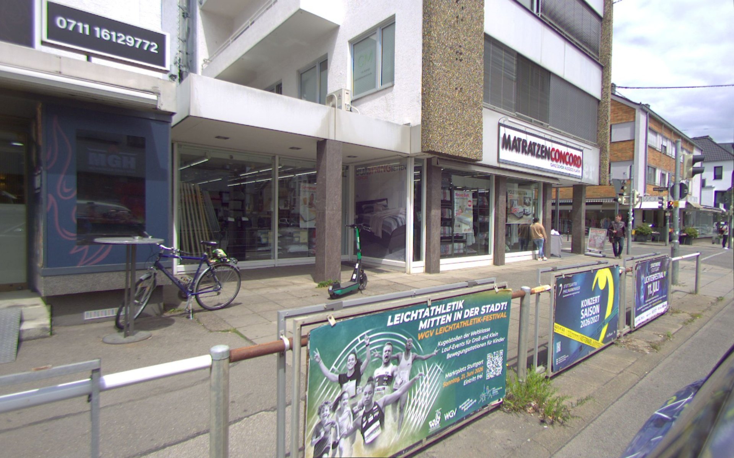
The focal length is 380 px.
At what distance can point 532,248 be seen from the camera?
45.3ft

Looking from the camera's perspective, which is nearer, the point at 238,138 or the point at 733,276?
the point at 238,138

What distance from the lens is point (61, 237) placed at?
4.57m

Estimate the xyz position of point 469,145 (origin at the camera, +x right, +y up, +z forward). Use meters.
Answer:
(2.71, 1.92, 9.59)

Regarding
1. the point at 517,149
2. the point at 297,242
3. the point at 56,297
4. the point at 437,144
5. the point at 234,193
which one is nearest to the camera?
the point at 56,297

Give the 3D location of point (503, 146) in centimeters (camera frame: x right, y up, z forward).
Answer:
(414, 221, 1112)

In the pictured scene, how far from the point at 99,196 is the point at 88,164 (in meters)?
0.40

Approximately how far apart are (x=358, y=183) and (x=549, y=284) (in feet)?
18.4

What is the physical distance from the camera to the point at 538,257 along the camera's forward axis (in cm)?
1363

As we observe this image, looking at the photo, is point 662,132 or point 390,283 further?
point 662,132

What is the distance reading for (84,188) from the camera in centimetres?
475

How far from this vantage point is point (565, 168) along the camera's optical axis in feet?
45.2

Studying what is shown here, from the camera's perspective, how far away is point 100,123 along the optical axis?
189 inches

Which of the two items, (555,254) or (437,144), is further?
(555,254)

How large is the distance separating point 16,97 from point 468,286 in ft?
25.2

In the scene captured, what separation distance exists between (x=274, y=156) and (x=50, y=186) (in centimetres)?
553

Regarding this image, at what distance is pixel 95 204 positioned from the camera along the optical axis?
15.8ft

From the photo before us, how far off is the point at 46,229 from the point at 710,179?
63.9 m

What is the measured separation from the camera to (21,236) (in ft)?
17.8

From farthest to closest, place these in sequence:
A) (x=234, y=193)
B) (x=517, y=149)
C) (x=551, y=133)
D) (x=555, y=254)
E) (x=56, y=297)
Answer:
(x=234, y=193) → (x=555, y=254) → (x=551, y=133) → (x=517, y=149) → (x=56, y=297)

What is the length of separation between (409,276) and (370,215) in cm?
250

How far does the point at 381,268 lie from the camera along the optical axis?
9.80m

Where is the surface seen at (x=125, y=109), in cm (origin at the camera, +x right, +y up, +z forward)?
(-307, 144, 492)
